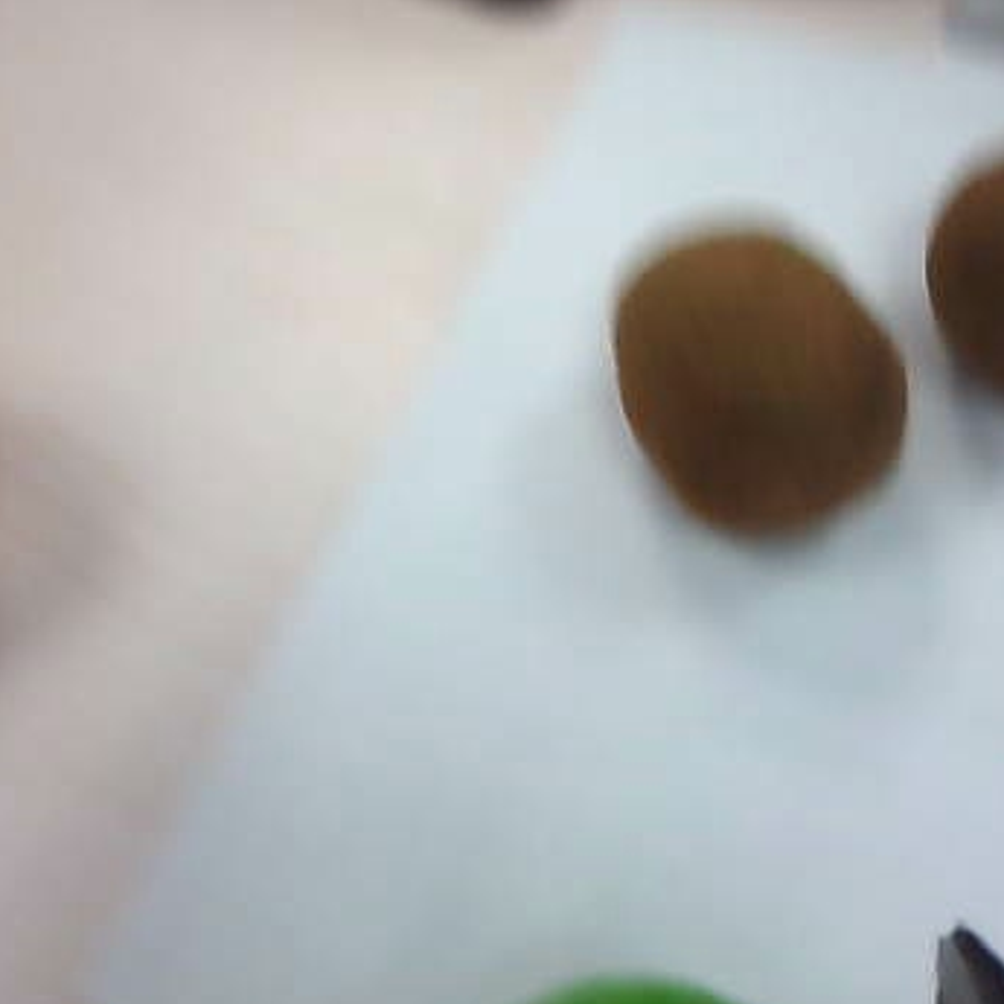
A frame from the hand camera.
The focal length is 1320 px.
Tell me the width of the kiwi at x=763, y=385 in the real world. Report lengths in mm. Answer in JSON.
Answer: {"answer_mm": 54}
